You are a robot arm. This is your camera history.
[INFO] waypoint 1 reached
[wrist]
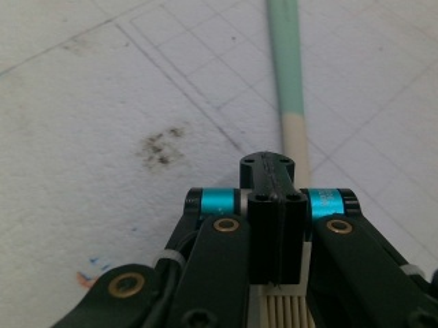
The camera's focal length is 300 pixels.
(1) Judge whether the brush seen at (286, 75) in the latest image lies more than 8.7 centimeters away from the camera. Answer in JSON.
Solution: {"answer": true}
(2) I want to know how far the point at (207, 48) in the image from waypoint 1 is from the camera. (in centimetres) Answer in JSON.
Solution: {"answer_cm": 14.9}
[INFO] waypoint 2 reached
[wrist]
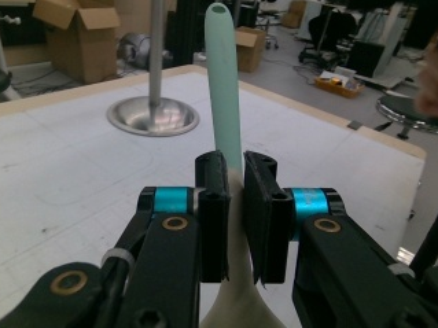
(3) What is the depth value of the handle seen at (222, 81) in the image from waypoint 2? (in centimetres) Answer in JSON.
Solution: {"answer_cm": 13.1}
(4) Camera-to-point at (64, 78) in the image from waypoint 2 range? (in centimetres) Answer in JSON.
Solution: {"answer_cm": 224.5}
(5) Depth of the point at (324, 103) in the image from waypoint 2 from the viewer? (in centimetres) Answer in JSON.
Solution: {"answer_cm": 255.2}
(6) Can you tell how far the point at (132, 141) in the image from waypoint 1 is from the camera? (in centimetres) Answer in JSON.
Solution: {"answer_cm": 12.6}
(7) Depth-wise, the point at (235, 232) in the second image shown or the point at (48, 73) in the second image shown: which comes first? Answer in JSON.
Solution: {"answer": "point at (235, 232) in the second image shown"}
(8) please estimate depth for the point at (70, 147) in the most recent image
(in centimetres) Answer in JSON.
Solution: {"answer_cm": 37.5}
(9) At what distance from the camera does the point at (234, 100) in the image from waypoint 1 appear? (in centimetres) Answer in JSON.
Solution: {"answer_cm": 13.5}
